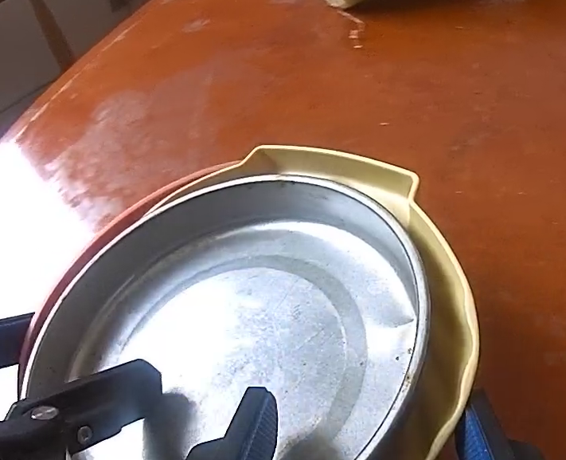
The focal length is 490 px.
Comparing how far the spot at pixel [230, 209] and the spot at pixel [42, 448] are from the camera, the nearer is the spot at pixel [42, 448].
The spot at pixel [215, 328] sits 16.1 centimetres from the camera.
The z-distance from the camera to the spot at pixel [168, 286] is 17.9 centimetres.
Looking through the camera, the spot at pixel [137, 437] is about 14.5 centimetres away.
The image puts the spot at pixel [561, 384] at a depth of 15.3 centimetres.
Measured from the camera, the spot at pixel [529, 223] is 19.6 centimetres away.
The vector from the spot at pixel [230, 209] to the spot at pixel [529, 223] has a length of 12.7 centimetres.
